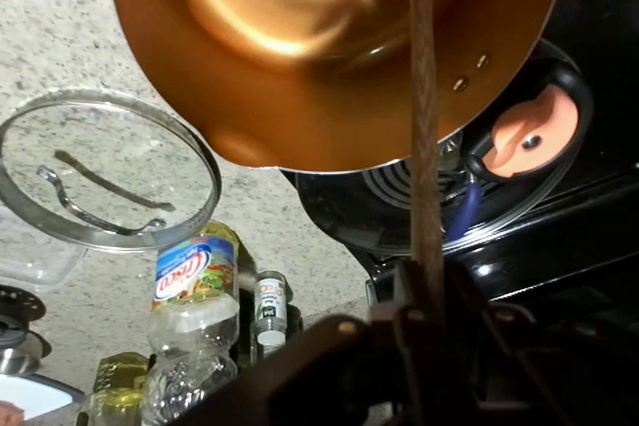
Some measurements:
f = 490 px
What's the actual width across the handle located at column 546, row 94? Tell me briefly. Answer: Around 0.054 m, I'd say.
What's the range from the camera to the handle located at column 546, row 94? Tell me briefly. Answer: Roughly 0.285 m from the viewpoint.
